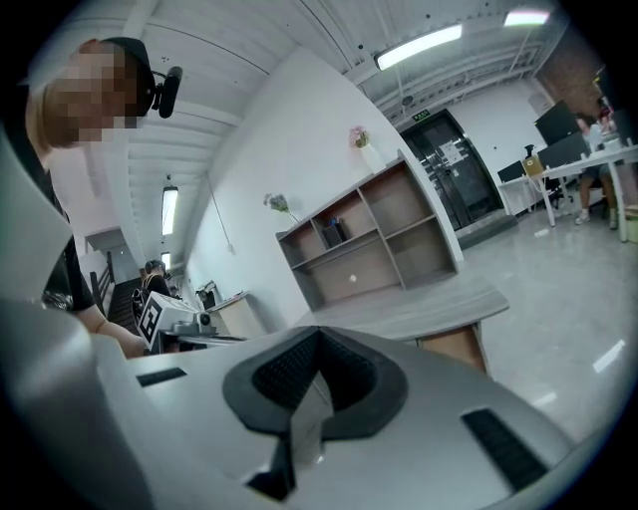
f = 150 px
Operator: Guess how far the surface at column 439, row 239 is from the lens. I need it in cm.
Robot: 37.1 cm
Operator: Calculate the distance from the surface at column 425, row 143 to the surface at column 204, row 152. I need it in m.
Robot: 2.335 m
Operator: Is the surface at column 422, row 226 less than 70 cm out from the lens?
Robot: yes
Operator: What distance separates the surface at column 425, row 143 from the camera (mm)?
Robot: 1414 mm
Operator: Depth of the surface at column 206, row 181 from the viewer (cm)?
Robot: 103.1 cm
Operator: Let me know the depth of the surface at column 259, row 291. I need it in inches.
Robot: 35.6 in
